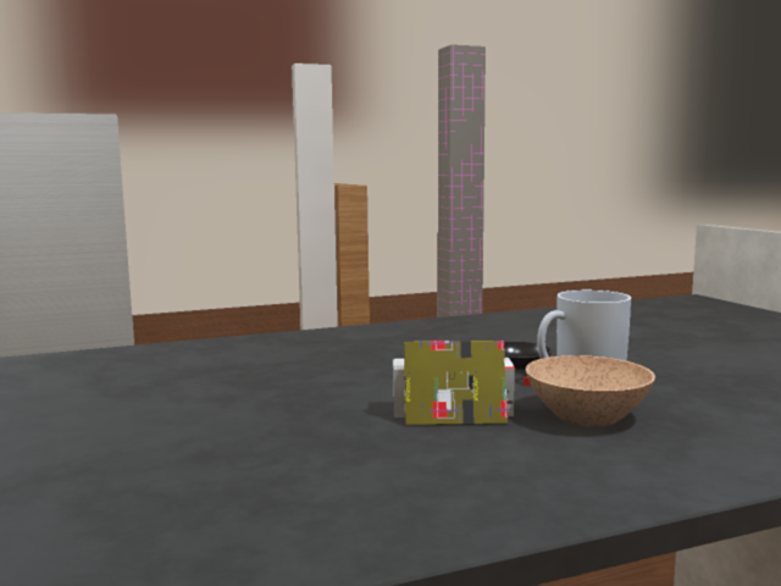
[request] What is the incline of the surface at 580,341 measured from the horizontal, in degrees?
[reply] approx. 88 deg
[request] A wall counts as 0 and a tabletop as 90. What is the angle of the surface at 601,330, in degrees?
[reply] approx. 1 deg
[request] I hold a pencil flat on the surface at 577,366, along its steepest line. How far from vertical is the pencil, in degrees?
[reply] approx. 24 deg
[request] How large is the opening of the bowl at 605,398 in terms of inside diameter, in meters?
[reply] approx. 0.134 m
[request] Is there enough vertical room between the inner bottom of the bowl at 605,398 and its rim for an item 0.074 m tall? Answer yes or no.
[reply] no
